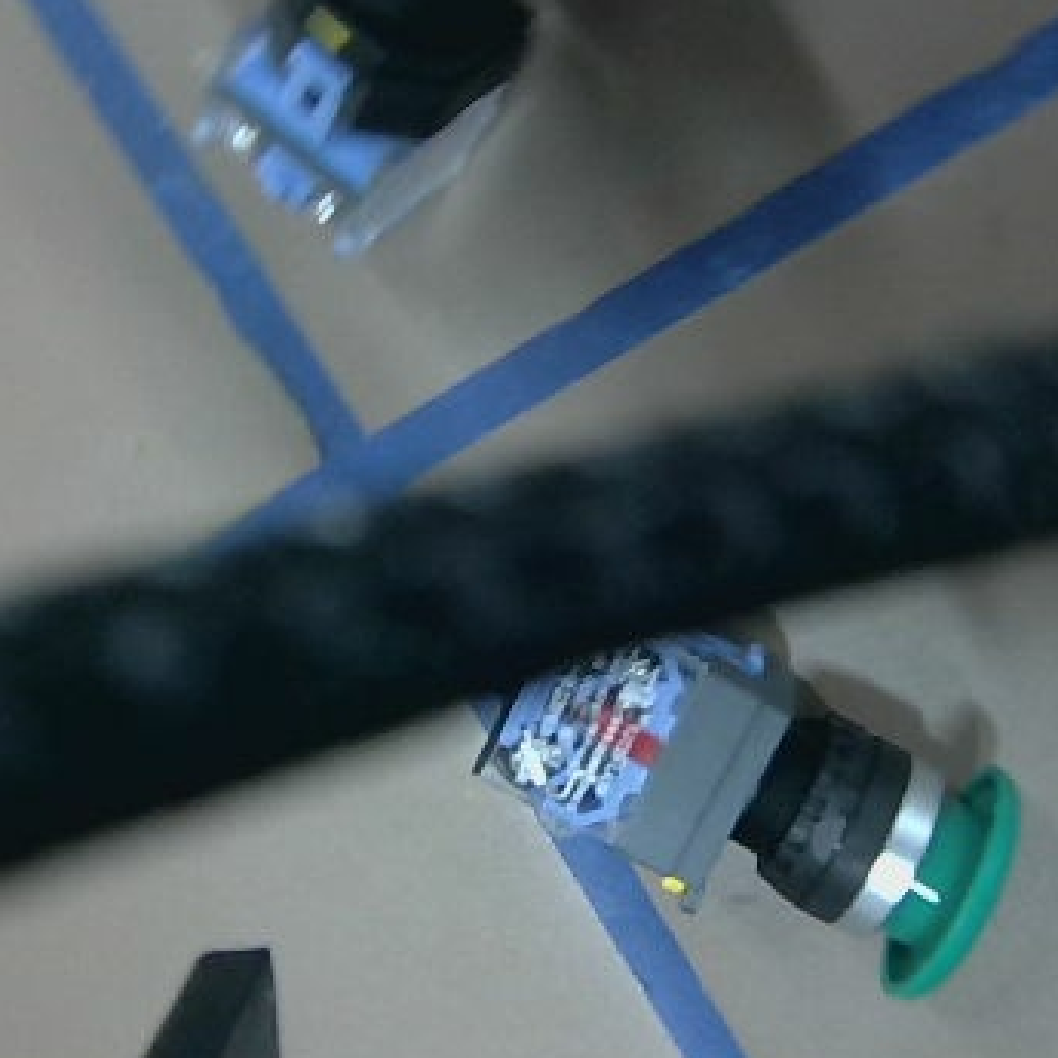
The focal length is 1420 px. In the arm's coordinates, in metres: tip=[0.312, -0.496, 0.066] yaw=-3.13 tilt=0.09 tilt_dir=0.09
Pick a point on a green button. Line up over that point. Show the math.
Green button: pixel (777, 795)
Going straight down, the gripper lands at: (705, 811)
Error right in the image ~ 0.010 m
Error up in the image ~ 0.001 m
Image right, in the arm's axes = (cos(yaw), sin(yaw)) = (cos(-3.13), sin(-3.13)) = (-1.000, -0.012)
Image up, in the arm's axes = (-sin(yaw), cos(yaw)) = (0.012, -1.000)
Move = error right * image right + error up * image up = 0.010 * (-1.000, -0.012) + 0.001 * (0.012, -1.000) = (-0.010, -0.001) m
New position = tip + move = (0.312, -0.496) + (-0.010, -0.001) = (0.302, -0.497) m
Distance to move = sqrt((-0.010)**2 + (-0.001)**2) = 0.010 m
Lined up to begin with (within 0.02 m)? 0.010 < 0.02, so yes
